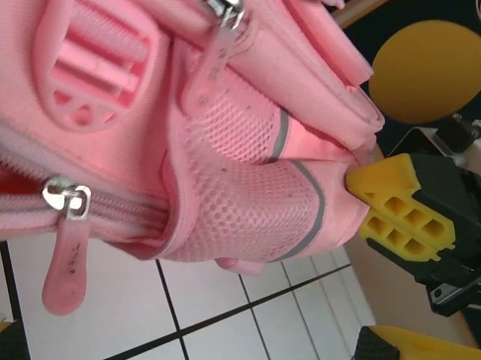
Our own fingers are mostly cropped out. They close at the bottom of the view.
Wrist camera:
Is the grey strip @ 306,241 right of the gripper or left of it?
I'm going with right.
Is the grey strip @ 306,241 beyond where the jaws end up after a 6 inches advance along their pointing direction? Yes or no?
no
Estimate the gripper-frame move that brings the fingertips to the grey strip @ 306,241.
Shift 2.2 inches right, 1.0 inches down and 3.5 inches forward.
